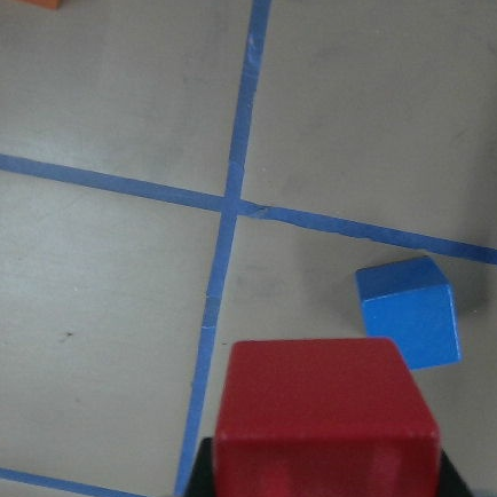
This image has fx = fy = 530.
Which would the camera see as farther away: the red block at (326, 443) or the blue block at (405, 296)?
blue block

